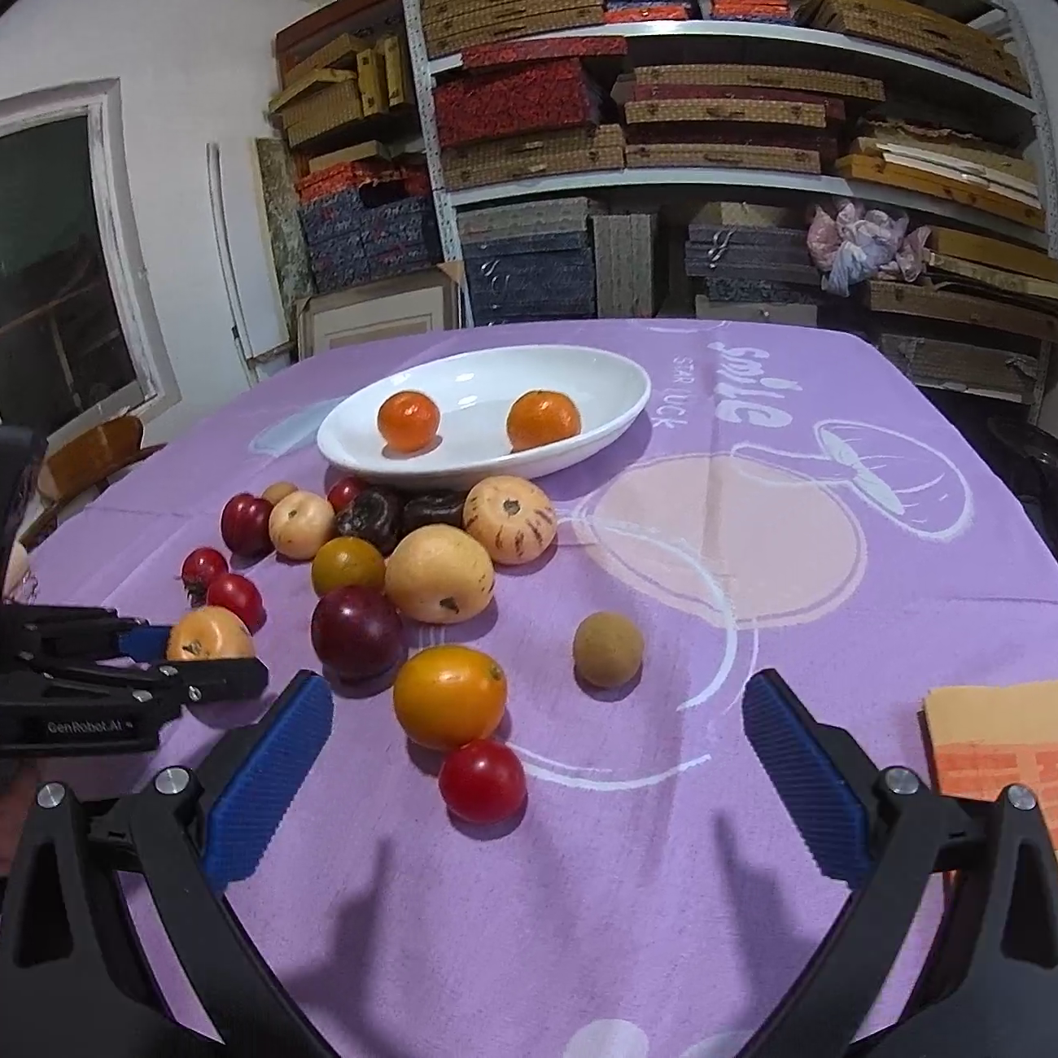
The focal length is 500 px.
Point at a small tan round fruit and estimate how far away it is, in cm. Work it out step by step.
Position in the image: (606, 649)
Endpoints: (608, 611), (608, 690)
Size in pixels = 690 − 611 = 79 px
Actual size ≈ 3.0 cm
Depth = focal length × actual size ÷ size in pixels = 500 × 3.0 ÷ 79 = 19.0 cm
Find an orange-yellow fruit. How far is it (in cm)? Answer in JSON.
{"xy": [450, 694], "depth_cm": 15.5}
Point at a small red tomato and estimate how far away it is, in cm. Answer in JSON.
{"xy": [483, 779], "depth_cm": 13.8}
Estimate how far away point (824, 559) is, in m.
0.23
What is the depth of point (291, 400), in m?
0.61
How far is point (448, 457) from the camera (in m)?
0.35
